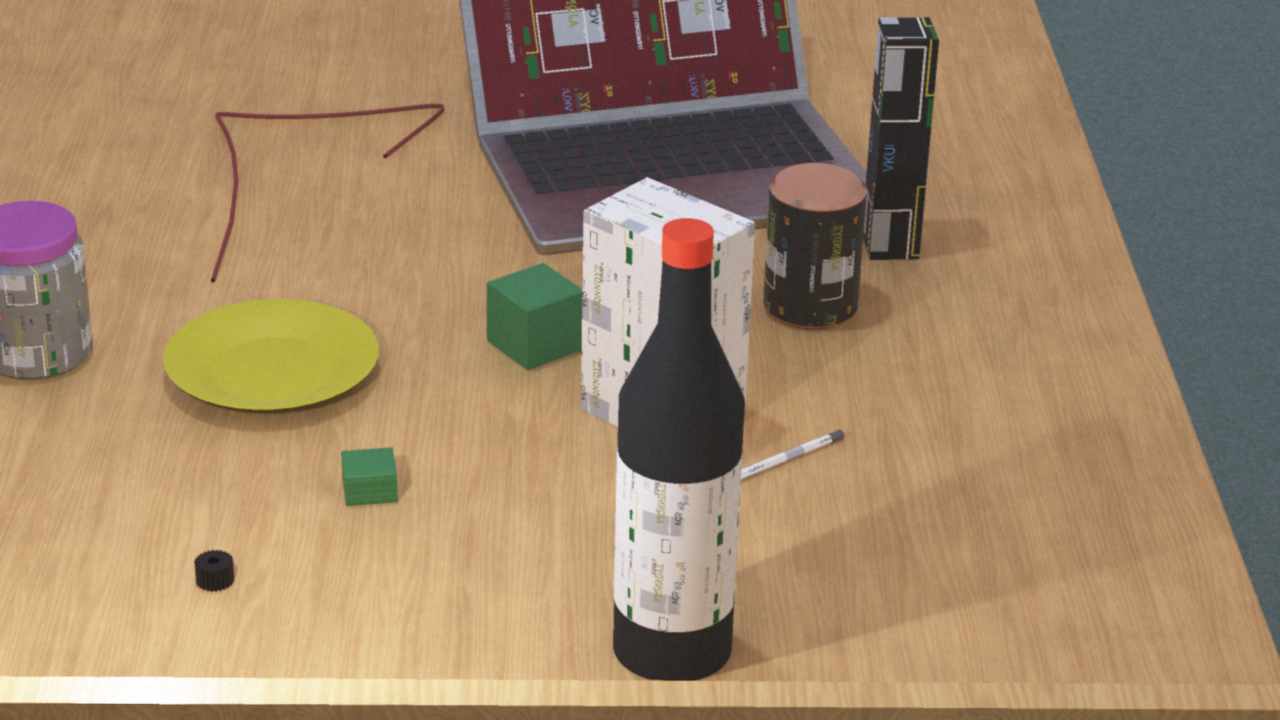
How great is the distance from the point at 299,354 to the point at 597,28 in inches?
19.24

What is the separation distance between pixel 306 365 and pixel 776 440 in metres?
0.356

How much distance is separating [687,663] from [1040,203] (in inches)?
28.40

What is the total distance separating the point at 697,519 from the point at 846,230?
45.6cm

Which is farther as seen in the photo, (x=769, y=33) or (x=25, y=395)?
(x=769, y=33)

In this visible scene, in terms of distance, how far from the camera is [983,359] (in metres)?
1.960

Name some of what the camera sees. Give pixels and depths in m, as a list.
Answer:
- can (814,245): 1.949 m

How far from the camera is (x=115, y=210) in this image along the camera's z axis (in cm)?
213.0

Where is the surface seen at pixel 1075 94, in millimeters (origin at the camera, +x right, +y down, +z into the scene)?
(693, -422, 4118)

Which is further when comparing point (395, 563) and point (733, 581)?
point (395, 563)

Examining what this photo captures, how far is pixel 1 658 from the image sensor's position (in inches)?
63.88

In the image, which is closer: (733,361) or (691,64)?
(733,361)

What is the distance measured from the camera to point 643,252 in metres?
1.777

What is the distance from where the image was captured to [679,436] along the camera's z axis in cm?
152.2

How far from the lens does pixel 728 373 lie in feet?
5.035

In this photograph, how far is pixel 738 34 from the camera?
2299 millimetres

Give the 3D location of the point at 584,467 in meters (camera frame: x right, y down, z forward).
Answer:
(-0.039, 0.076, 1.822)

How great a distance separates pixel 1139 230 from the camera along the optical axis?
373.3cm
